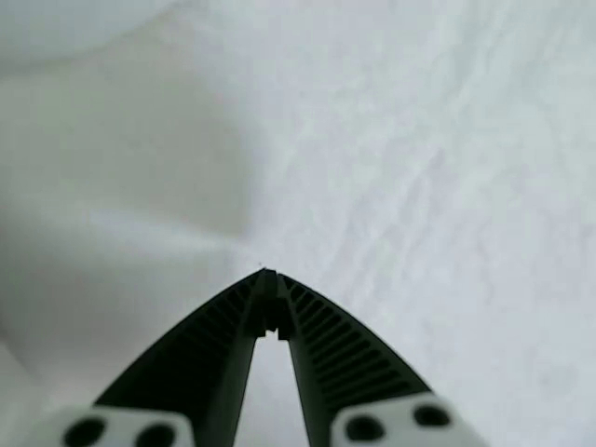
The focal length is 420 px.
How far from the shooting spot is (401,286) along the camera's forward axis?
14.2cm

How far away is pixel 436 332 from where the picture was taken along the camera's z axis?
152mm

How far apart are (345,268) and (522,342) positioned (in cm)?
7.5

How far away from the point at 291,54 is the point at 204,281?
0.076m

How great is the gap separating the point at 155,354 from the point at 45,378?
3.83 inches

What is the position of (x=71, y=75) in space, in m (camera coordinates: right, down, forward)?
(-0.058, -0.037, 0.108)

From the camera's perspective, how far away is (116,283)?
13.9 cm

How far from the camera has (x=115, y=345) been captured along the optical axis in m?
0.151

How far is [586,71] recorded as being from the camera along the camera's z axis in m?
0.110

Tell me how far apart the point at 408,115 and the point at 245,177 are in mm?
49

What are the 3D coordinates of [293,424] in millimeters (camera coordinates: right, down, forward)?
(-2, 83, 175)

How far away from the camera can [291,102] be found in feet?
0.369

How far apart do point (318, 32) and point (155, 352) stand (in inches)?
3.33

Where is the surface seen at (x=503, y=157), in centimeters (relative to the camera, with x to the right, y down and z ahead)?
(5.9, -1.9, 12.1)

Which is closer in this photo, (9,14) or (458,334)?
(9,14)

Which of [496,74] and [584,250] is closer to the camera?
[496,74]

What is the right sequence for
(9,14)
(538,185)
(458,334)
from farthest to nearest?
1. (458,334)
2. (538,185)
3. (9,14)

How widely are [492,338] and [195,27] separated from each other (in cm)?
14.1

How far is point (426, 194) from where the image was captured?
4.96 inches

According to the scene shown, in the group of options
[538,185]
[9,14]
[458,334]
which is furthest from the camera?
[458,334]

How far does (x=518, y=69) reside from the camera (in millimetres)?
110

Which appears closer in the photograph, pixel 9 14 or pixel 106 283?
pixel 9 14

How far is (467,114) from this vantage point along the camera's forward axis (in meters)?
0.115
